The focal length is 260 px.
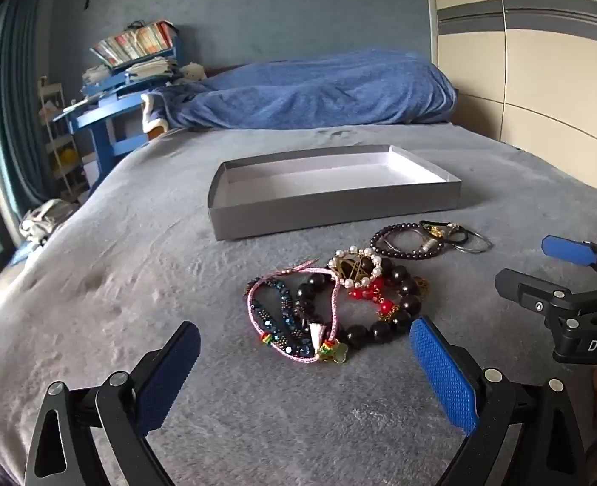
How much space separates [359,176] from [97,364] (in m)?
0.394

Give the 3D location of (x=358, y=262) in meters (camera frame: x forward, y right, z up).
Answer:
(0.198, 0.046, -0.015)

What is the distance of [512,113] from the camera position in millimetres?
1009

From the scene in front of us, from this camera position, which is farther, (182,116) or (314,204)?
(182,116)

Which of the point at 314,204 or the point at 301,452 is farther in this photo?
the point at 314,204

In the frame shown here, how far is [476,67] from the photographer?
1155mm

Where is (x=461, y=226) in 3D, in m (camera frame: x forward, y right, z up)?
(0.243, 0.176, 0.018)

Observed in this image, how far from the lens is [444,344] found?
0.260ft

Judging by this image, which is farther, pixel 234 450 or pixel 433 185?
pixel 433 185

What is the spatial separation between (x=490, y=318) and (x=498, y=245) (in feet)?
0.386

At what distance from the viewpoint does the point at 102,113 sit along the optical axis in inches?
43.06

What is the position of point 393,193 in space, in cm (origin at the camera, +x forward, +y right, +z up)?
(25.7, 9.8, 5.2)

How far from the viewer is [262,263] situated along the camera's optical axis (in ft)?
0.733

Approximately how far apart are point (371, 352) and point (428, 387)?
0.040m

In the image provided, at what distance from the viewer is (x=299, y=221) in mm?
257

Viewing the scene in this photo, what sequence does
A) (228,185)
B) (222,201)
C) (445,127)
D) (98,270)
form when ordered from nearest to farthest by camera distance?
(98,270) < (222,201) < (228,185) < (445,127)

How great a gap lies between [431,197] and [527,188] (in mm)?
310

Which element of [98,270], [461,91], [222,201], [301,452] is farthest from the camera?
[461,91]

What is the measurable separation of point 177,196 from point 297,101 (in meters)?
0.782

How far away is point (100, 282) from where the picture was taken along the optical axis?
0.691 ft

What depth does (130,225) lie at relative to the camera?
0.305 m

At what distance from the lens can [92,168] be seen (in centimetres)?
144.1

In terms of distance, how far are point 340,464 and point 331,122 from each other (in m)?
1.067
